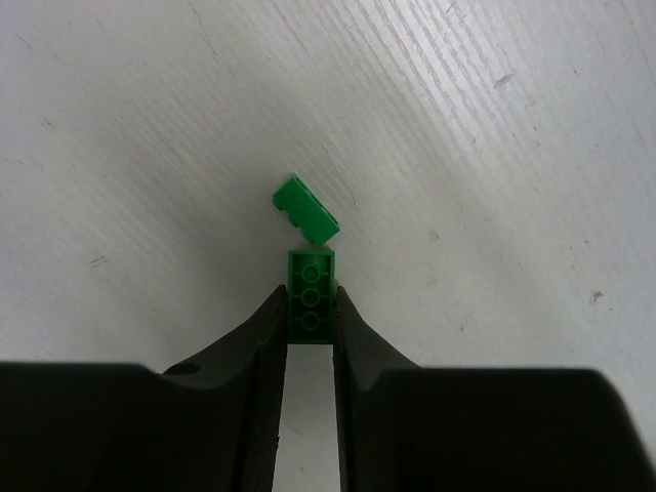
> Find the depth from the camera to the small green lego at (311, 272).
0.139 m
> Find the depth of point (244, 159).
0.134 m
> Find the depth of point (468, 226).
0.143 m
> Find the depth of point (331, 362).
0.162 m
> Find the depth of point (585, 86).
0.127 m
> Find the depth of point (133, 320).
0.154 m
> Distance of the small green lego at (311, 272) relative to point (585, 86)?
0.108 m
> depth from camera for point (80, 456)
0.031 m
